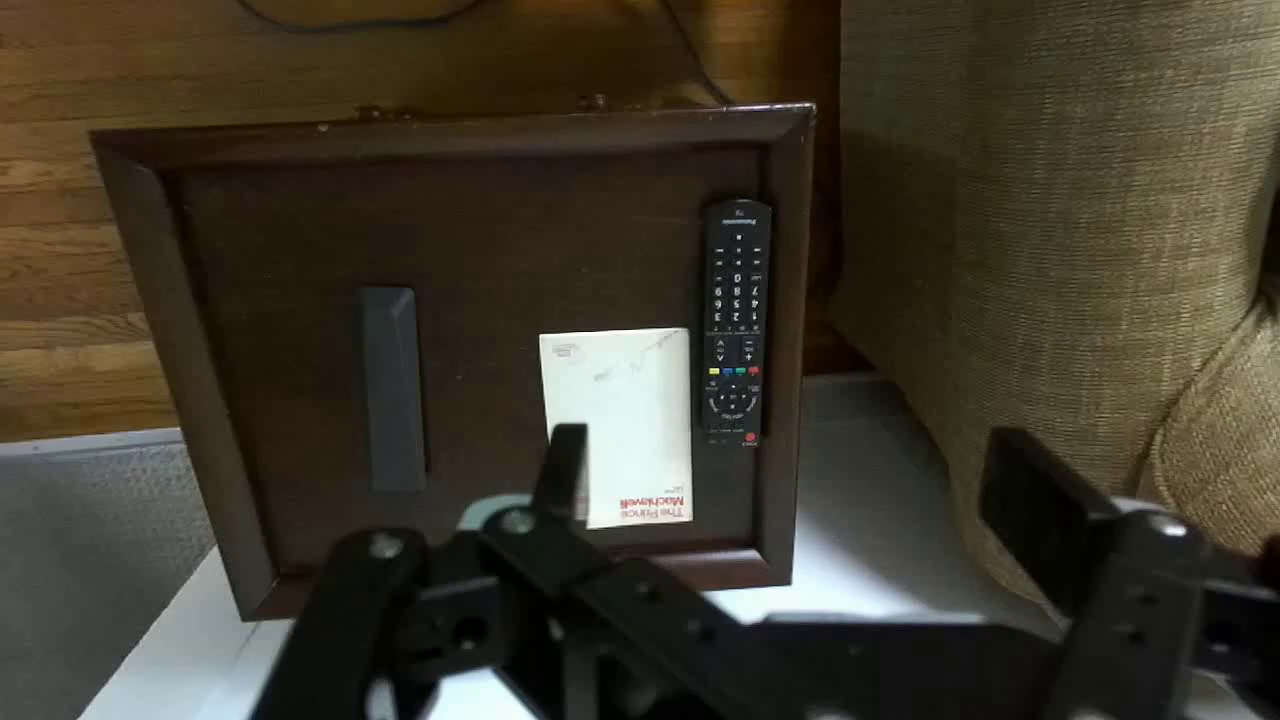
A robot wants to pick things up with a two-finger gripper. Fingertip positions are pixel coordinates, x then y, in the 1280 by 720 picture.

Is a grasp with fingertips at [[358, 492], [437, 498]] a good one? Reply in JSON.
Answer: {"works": false, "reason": "misses"}

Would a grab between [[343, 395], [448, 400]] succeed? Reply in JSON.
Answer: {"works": true}

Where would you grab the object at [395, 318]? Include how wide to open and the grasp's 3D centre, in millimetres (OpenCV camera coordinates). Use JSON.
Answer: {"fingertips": [[357, 391], [433, 394]], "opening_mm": 62, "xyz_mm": [-207, 25, 612]}

